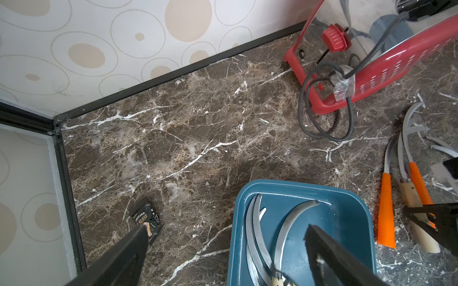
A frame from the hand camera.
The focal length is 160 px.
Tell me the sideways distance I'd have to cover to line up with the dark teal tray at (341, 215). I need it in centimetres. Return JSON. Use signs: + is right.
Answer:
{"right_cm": 24.2}
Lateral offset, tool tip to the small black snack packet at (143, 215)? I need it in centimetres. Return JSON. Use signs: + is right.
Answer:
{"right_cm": -17.3}
